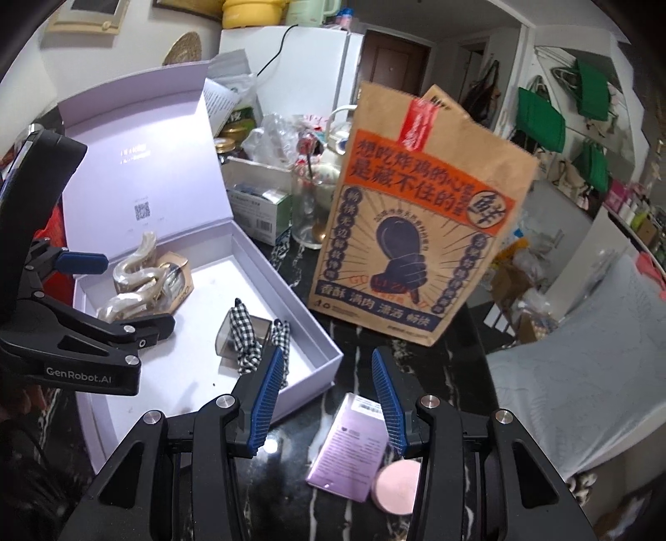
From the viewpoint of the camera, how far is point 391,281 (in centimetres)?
23.9

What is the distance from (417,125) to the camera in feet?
0.480

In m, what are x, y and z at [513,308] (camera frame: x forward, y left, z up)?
(1.251, -1.117, -0.149)

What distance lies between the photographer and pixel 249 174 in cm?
33.3

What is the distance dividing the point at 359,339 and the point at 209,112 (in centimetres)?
46.0

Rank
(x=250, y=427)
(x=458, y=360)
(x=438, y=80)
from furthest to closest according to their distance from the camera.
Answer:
1. (x=438, y=80)
2. (x=458, y=360)
3. (x=250, y=427)

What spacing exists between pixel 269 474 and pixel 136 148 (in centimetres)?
38.8

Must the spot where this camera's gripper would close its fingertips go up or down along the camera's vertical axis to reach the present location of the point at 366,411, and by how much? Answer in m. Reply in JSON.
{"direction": "down", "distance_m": 0.075}

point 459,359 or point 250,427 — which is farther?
point 459,359

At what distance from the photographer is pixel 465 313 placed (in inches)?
13.15

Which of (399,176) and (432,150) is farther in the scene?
(399,176)

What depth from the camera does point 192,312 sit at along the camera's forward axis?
0.260m

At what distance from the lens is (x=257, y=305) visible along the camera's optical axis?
0.283 meters

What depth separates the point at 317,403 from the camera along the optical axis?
21.9 centimetres

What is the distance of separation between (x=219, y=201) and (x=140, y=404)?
252 millimetres

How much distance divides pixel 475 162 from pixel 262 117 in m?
0.512

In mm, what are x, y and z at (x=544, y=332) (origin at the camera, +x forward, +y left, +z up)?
(1020, -1190, -267)

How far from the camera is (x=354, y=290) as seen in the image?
259mm

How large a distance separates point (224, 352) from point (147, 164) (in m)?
0.251

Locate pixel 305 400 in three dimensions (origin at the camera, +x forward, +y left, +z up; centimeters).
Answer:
(20.9, 2.0, -10.2)

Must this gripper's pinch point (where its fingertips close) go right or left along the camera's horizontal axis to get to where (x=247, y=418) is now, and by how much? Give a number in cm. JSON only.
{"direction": "left", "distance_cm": 2.7}

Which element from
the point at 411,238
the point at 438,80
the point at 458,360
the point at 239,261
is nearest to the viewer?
the point at 411,238

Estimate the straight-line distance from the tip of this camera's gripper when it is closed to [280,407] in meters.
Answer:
0.089

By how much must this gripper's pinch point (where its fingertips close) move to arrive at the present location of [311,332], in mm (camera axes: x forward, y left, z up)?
(94, 16, -6)

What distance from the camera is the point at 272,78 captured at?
665mm

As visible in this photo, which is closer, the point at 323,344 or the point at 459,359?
the point at 323,344

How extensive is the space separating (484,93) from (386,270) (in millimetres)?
2137
